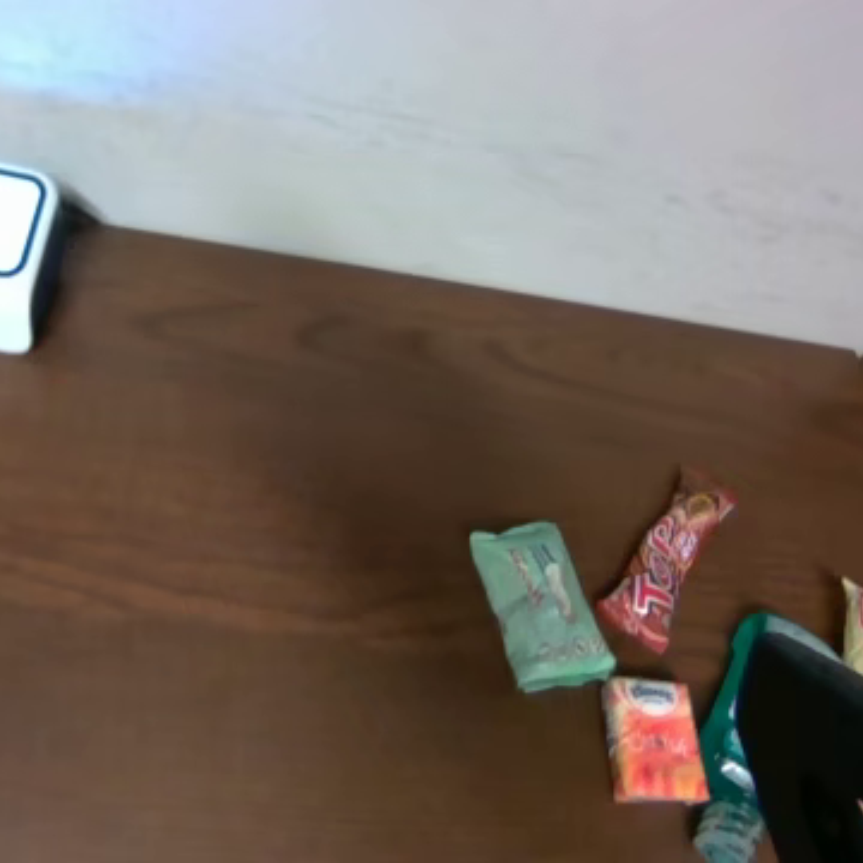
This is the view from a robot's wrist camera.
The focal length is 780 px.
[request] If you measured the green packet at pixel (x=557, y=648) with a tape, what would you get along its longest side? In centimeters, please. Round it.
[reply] I'd say 11 centimeters.
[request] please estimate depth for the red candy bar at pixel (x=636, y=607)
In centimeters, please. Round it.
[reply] Approximately 54 centimeters.
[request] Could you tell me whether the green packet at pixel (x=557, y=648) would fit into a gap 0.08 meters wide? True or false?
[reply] true
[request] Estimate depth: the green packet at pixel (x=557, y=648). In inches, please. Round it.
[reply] Depth: 20 inches.
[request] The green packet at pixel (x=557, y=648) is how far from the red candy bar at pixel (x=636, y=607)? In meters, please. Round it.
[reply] Looks like 0.08 meters.
